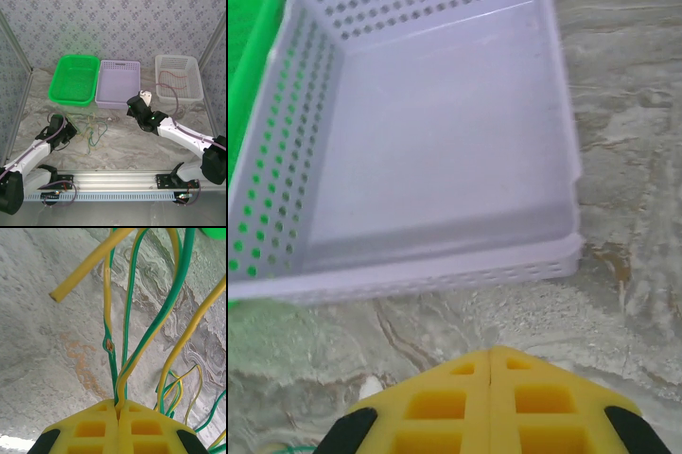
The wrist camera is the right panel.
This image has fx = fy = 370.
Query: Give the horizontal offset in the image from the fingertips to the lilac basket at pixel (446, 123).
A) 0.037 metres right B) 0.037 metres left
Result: B)
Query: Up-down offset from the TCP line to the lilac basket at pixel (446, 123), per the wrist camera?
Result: 0.011 metres up
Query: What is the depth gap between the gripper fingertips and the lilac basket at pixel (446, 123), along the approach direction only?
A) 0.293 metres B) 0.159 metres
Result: A)
